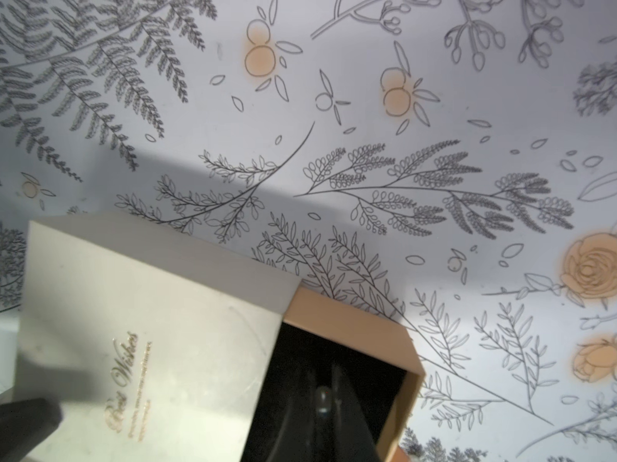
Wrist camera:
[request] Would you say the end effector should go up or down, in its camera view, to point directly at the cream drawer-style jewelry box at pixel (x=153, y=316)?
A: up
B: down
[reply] A
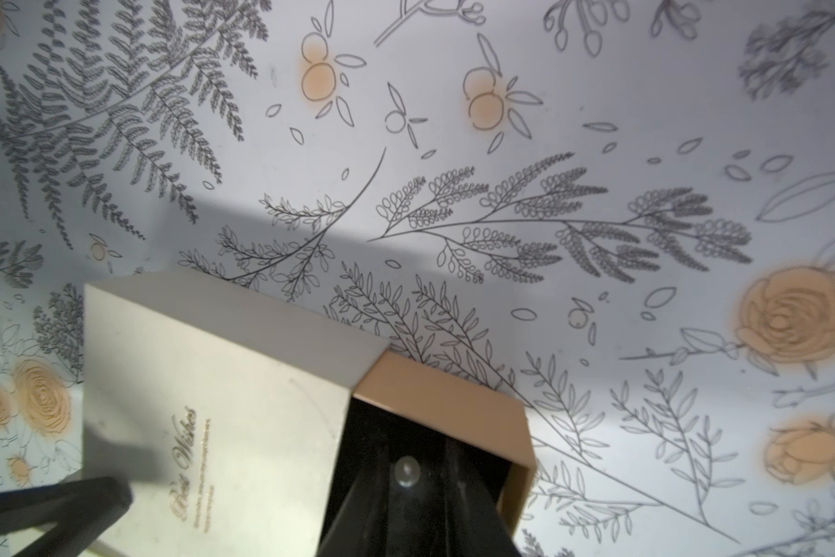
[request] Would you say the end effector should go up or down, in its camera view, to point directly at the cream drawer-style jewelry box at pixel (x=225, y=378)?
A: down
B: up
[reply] B
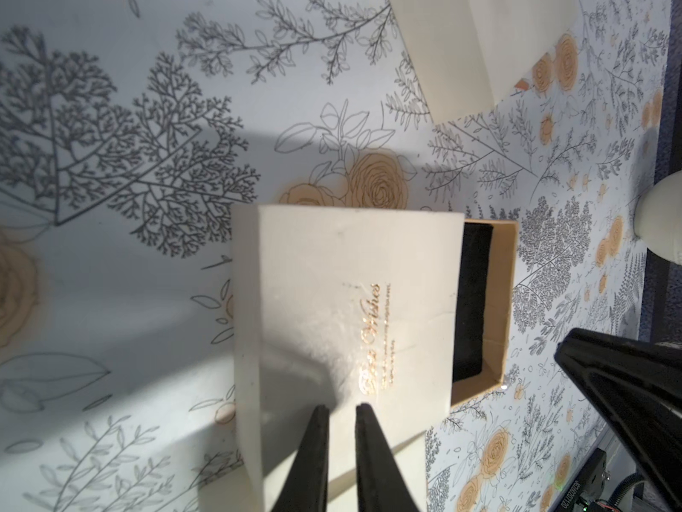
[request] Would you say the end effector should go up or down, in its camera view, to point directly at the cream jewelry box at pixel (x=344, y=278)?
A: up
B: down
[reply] A
